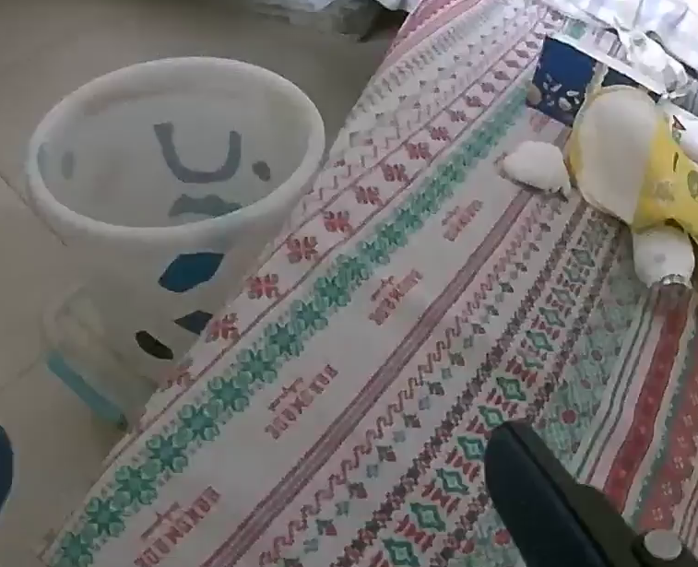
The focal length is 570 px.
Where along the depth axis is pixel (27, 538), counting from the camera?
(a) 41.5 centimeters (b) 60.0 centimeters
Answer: a
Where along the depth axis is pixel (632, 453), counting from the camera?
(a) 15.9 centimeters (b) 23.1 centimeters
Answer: b
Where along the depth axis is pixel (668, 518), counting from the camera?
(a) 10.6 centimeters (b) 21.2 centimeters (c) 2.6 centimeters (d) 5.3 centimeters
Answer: b
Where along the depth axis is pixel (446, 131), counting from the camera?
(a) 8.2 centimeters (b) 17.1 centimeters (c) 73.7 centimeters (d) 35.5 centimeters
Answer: d
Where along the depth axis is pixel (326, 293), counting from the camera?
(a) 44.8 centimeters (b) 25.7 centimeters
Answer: b
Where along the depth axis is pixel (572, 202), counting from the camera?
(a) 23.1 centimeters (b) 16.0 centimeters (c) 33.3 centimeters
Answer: c
